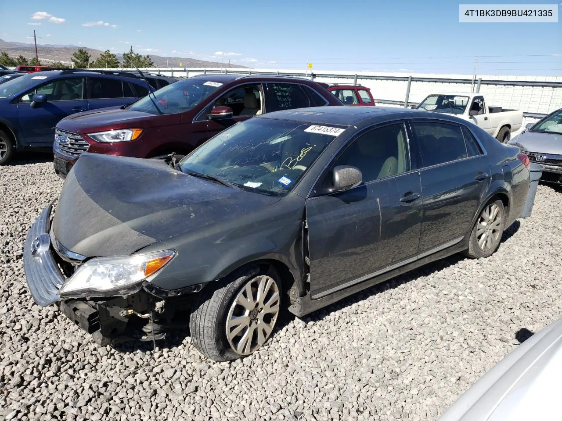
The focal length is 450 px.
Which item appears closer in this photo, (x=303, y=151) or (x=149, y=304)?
(x=149, y=304)

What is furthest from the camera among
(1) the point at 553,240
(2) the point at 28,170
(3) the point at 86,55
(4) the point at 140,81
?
(3) the point at 86,55

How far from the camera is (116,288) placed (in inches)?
98.6

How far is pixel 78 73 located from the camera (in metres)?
9.23

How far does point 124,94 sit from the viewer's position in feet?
31.9

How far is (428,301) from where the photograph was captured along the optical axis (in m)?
4.09

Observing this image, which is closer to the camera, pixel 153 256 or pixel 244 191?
pixel 153 256

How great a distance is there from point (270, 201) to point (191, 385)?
51.8 inches

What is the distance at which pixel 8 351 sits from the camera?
3.05 meters

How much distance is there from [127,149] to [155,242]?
369 centimetres

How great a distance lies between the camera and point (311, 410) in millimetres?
2730

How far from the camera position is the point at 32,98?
8.65m

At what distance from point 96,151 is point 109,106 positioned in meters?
3.77

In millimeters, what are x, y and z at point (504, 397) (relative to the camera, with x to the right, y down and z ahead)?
(864, 723, 1726)

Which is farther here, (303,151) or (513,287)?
(513,287)

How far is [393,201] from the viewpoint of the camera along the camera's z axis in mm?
3668

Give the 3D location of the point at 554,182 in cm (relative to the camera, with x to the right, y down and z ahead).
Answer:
(513, -53, 835)

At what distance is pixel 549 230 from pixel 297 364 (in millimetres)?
4805

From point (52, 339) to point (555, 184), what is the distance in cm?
872

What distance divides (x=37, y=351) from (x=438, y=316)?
3.12 meters

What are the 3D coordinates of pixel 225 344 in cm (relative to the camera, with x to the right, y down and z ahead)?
(-37, 89, 296)

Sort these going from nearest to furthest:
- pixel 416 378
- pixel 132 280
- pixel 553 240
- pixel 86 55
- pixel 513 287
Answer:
pixel 132 280 → pixel 416 378 → pixel 513 287 → pixel 553 240 → pixel 86 55

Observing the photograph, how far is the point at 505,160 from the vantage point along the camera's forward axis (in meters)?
4.90
